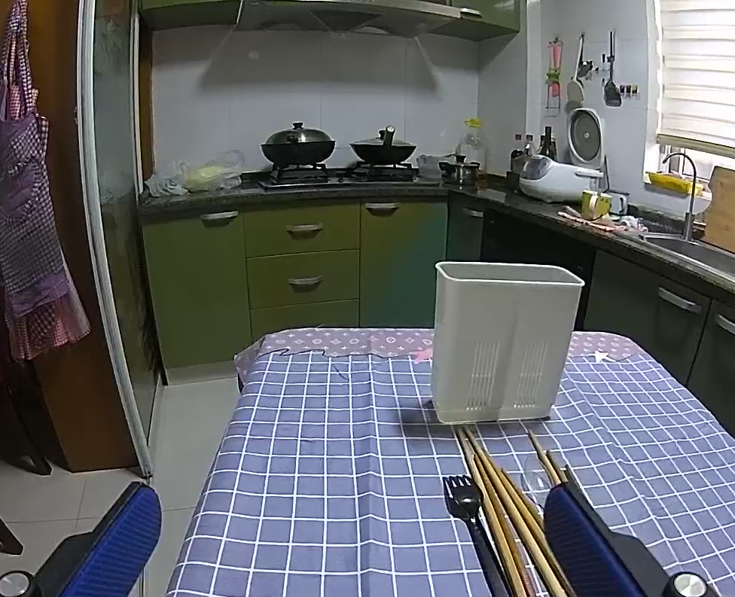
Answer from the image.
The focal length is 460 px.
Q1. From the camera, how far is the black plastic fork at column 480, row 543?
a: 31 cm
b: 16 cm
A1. a

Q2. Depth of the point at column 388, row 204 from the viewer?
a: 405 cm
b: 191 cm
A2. b

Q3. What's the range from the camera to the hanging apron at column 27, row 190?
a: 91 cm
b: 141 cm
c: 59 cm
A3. a

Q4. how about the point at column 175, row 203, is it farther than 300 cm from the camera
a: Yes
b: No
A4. b

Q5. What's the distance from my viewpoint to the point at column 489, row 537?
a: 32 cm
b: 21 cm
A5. a

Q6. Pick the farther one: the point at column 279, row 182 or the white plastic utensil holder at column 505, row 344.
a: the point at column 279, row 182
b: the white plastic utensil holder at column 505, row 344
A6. a

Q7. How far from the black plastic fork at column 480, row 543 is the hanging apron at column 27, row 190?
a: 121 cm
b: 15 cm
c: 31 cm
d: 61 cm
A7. a

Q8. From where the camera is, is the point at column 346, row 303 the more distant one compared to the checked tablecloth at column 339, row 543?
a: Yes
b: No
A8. a

